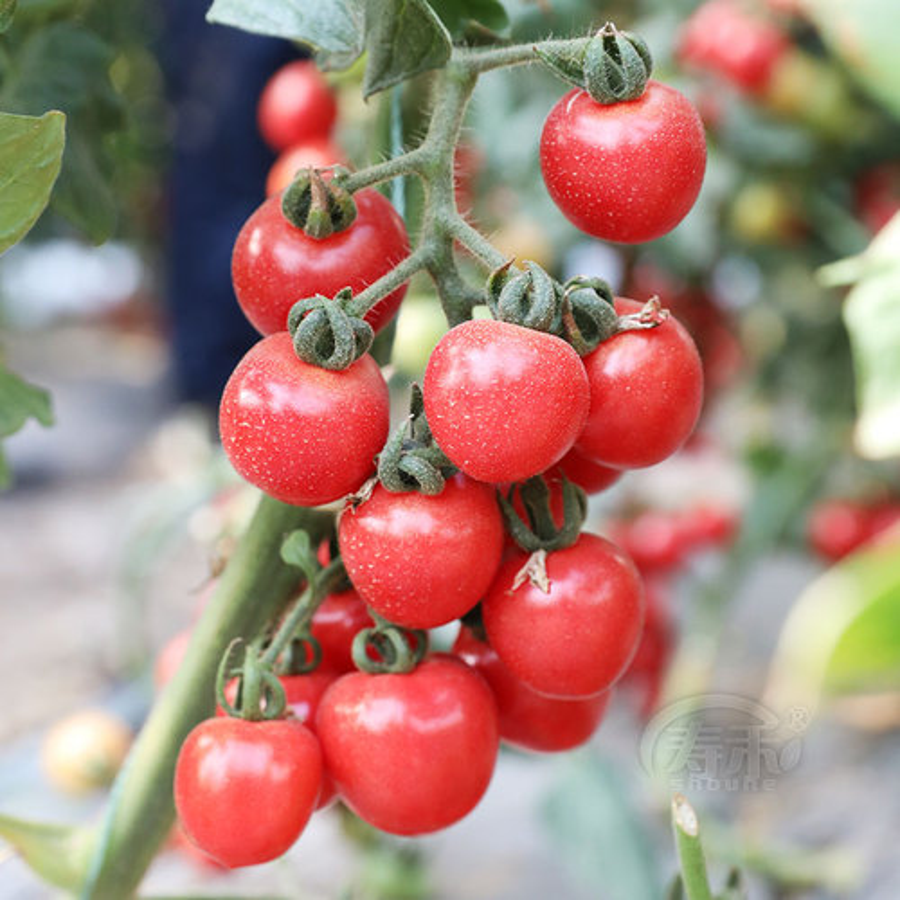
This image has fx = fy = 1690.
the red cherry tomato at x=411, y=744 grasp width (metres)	0.029
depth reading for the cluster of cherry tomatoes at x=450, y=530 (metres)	0.261
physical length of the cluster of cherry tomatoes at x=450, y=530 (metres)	0.138
